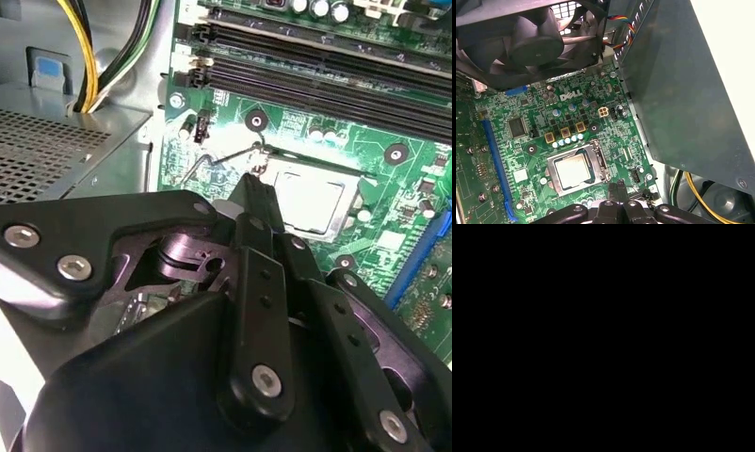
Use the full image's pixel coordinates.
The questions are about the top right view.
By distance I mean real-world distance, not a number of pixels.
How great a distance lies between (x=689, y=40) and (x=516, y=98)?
18.9cm

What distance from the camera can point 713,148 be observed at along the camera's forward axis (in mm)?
114

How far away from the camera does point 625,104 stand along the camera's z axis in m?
0.229

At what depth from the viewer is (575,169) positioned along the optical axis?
0.207 meters

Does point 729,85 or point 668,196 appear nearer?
point 729,85

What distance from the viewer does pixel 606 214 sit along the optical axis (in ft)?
0.319

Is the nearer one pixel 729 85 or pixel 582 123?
pixel 729 85

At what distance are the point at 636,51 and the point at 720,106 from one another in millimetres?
104

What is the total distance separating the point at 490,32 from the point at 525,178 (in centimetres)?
15.9

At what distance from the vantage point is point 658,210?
10.3cm

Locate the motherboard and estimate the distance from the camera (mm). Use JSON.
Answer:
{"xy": [522, 159], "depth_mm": 207}

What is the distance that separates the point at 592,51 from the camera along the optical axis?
15.6cm

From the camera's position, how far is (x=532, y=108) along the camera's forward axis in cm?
21.6

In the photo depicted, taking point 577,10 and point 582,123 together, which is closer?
point 577,10

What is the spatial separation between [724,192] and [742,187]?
0.172 meters

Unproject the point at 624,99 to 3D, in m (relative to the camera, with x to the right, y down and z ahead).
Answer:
(0.023, -0.018, 0.230)

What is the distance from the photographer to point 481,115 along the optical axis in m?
0.201

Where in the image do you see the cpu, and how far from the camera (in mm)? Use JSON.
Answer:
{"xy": [570, 170], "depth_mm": 207}

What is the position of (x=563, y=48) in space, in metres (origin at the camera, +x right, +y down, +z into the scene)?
(-0.030, -0.047, 0.132)
